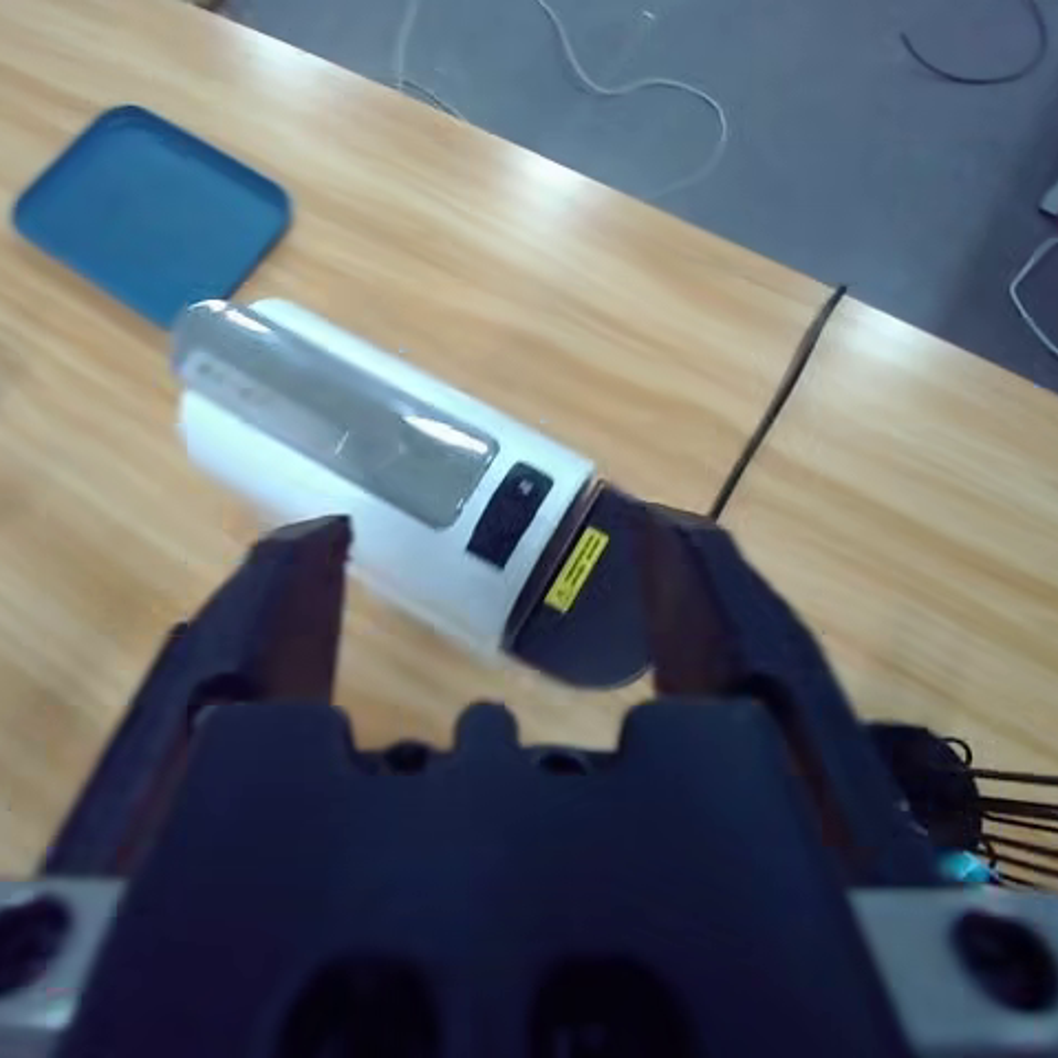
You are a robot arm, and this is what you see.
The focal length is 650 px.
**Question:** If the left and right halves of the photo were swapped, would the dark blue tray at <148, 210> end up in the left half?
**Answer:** no

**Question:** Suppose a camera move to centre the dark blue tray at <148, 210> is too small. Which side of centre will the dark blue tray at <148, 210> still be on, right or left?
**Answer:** left

